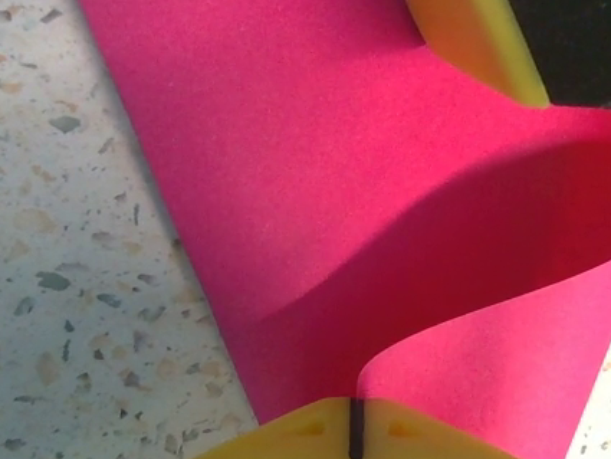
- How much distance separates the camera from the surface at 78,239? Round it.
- 4 inches
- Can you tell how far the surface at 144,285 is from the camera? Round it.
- 4 inches
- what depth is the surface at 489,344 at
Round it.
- 5 inches
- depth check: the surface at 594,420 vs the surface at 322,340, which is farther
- the surface at 594,420
